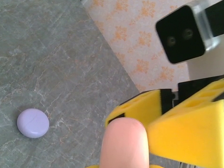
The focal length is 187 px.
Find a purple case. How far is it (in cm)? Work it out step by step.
Pixel: (33, 123)
Edge pixels: (33, 108), (33, 138)
Size in pixels = 138 - 108 = 30 px
Actual size ≈ 4.8 cm
Depth = focal length · actual size / size in pixels = 187 · 4.8 / 30 = 29.9 cm
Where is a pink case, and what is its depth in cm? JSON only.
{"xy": [123, 163], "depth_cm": 6.7}
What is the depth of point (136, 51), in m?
0.667
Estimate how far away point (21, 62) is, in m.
0.348
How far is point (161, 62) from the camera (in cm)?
64.4
